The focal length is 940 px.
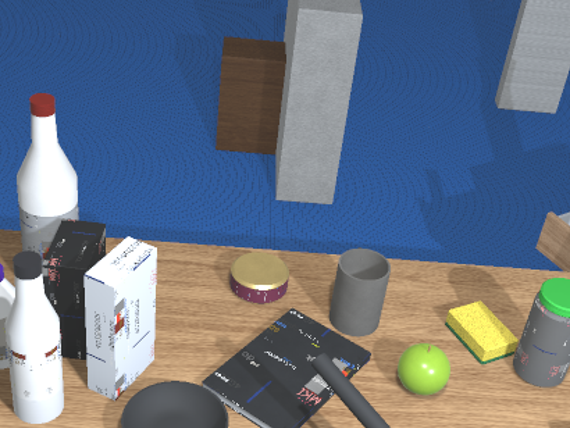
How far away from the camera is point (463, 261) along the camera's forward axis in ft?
9.29

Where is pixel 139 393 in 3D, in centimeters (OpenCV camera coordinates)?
(-17.9, 22.1, 115.3)

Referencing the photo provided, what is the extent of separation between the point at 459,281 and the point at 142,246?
544mm

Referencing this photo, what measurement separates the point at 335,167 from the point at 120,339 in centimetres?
185.1

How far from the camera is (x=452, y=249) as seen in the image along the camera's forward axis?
9.443 ft

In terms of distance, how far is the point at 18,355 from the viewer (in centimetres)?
107.0

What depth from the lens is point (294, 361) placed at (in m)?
1.25

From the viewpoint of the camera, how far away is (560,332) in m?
1.21

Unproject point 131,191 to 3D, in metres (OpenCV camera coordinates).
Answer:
(-0.479, -0.071, 2.953)

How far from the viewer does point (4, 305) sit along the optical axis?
1150 millimetres

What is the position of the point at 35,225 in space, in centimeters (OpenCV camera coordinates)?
(-32.5, 1.6, 123.3)

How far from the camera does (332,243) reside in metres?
2.84

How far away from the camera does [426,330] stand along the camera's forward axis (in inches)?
52.96

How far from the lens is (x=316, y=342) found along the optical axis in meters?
1.28
